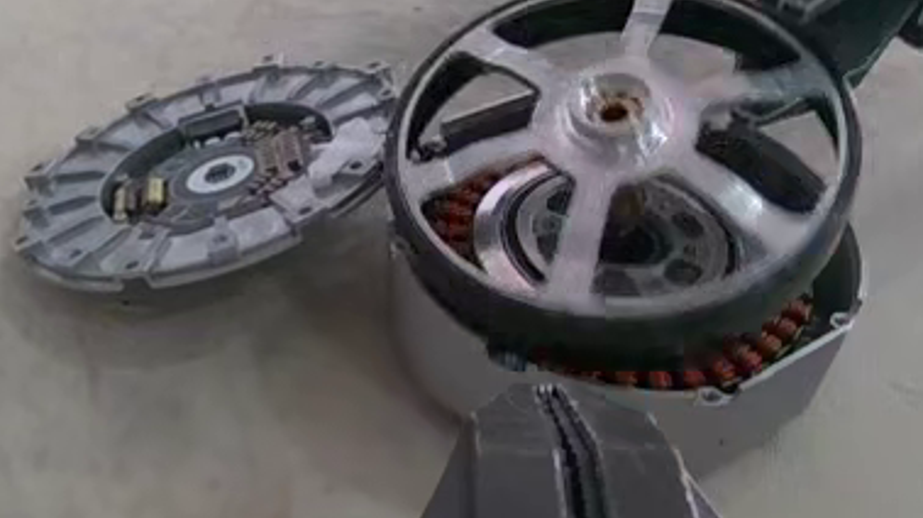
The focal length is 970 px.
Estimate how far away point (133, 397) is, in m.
0.182
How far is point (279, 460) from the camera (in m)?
0.174
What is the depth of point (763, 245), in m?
0.152
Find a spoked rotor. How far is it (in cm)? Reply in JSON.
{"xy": [670, 142], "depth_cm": 15.9}
